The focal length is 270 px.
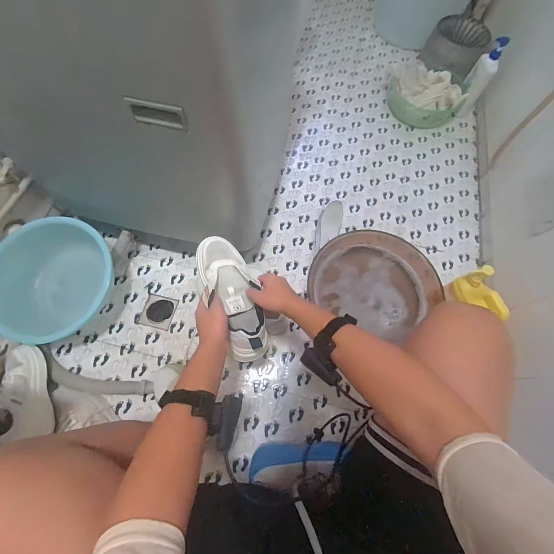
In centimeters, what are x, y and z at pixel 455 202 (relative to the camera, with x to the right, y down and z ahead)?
(70.5, -29.6, 105.7)

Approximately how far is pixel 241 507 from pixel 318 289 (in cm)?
45.7

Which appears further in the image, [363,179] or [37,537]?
[363,179]

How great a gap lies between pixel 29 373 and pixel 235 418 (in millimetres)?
551

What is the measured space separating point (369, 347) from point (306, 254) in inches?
24.27

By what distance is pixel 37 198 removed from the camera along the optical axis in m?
0.852

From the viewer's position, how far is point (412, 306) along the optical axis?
680mm

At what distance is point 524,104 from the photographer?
93.7 cm

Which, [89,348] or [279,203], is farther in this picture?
[279,203]

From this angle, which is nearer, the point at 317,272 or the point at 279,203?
the point at 317,272

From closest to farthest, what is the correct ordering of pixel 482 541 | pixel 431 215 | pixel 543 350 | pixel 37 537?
1. pixel 482 541
2. pixel 37 537
3. pixel 543 350
4. pixel 431 215

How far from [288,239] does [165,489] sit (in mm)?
800

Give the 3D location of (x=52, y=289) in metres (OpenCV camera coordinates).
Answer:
(-0.668, 0.038, 0.797)

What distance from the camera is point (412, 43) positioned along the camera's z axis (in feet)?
4.378

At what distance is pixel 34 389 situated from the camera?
2.245 ft

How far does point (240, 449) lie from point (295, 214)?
782mm

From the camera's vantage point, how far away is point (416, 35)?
4.298 ft

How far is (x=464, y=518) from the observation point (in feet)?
0.766

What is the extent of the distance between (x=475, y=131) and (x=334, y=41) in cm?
82.8

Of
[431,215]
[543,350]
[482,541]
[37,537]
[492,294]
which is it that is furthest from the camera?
[431,215]

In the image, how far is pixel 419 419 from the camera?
300 mm

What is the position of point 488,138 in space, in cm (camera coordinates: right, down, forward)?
(87.7, -57.3, 110.9)

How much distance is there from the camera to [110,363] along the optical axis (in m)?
0.805
